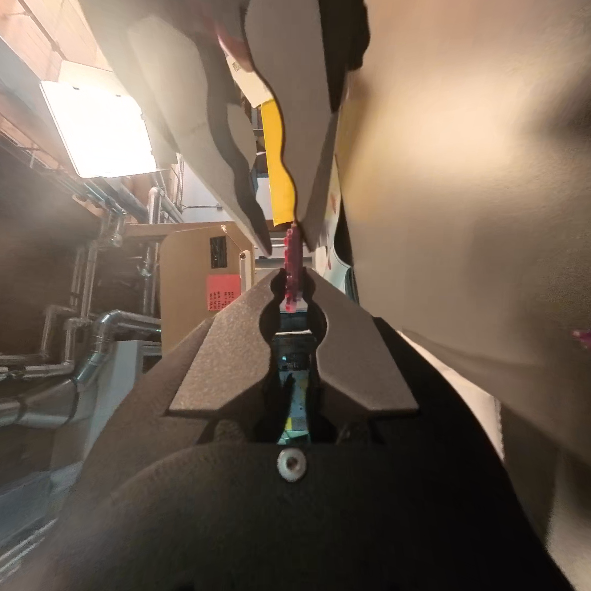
The spot at (x=79, y=391) is at a depth of 95 in.
From the camera's viewpoint, the closer of the spot at (x=9, y=34) and the spot at (x=496, y=246) is the spot at (x=496, y=246).
The distance of the spot at (x=79, y=391) from the spot at (x=496, y=246) is about 131 in.
Of the spot at (x=484, y=515) and the spot at (x=199, y=51), the shallower in depth is the spot at (x=484, y=515).
Looking through the camera, the spot at (x=328, y=339) is about 3 in away.
The spot at (x=272, y=7) is at a depth of 3 in.
